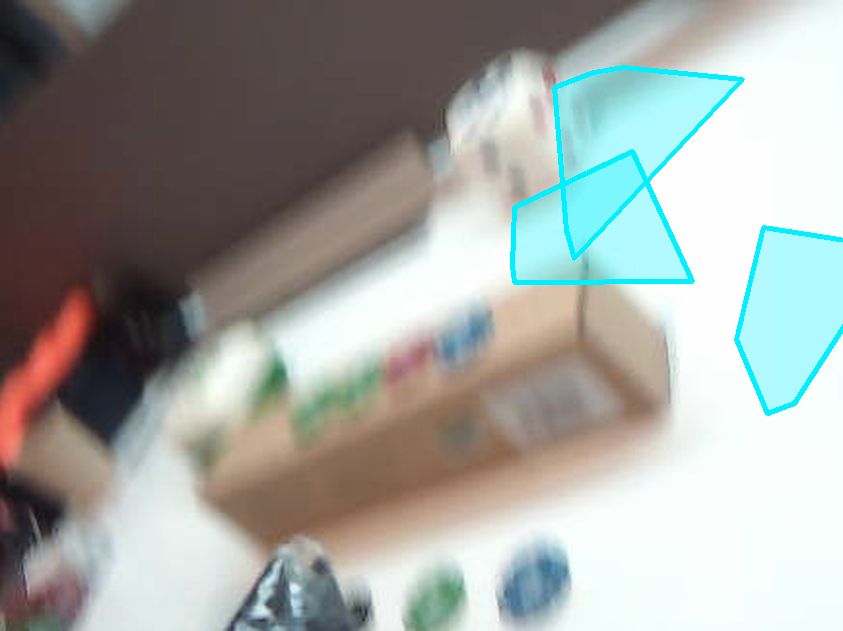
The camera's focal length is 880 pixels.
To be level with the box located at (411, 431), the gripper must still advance 269 mm.
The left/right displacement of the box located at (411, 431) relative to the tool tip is 18 mm to the right.
